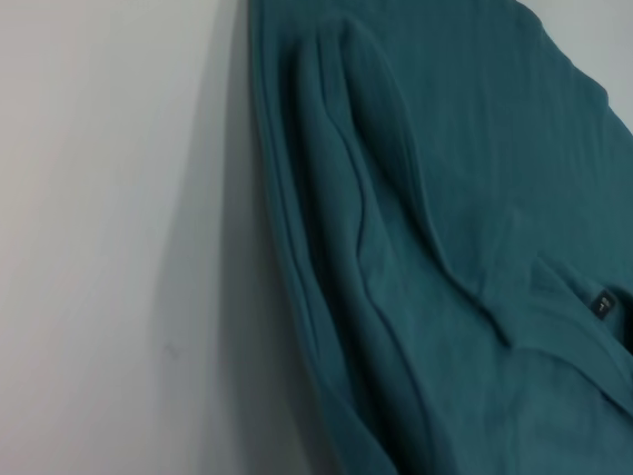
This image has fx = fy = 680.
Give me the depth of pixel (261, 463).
197mm
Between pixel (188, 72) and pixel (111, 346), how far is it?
98mm
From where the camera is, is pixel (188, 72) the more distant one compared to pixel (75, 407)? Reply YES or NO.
YES
